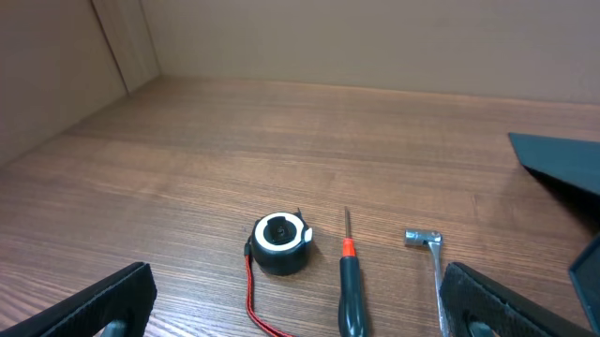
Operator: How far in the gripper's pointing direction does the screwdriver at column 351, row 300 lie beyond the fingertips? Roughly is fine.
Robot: That'd be 4 inches.
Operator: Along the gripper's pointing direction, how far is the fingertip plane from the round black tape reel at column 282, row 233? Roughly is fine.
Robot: Around 6 inches forward.
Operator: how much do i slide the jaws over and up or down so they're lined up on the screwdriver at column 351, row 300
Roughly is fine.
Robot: Just 2 inches right and 5 inches down.
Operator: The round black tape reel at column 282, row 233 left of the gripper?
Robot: Yes
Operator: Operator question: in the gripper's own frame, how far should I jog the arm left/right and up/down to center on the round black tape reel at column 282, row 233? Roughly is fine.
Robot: Move 1 inch left and 4 inches down.
